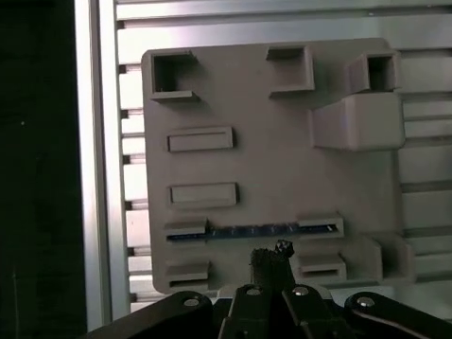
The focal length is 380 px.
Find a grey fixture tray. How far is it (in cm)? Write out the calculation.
Pixel: (273, 139)
Endpoints: (147, 171), (395, 159)
Size in the image = √((395 - 147)² + (171 - 159)²) = 248 px
Physical size ≈ 21.4 cm
Depth = focal length · physical size / size in the image = 380 · 21.4 / 248 = 32.8 cm
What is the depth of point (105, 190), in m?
0.328
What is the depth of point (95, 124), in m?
0.327
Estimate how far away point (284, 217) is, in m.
0.320
